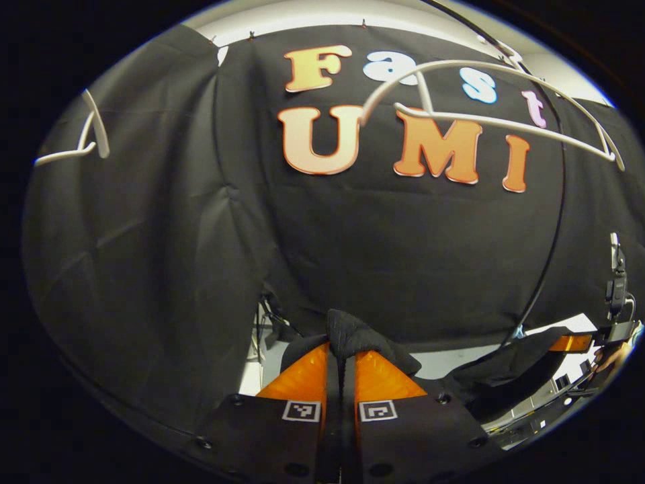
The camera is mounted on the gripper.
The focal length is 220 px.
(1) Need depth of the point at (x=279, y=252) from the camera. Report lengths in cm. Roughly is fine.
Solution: 101 cm
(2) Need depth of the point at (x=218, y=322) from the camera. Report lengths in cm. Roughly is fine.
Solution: 79 cm
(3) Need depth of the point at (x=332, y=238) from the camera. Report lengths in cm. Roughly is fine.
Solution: 92 cm
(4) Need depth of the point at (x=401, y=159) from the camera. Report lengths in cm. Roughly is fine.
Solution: 73 cm
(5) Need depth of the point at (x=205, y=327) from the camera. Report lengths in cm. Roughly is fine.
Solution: 72 cm
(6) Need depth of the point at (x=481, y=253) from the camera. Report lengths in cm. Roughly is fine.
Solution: 81 cm
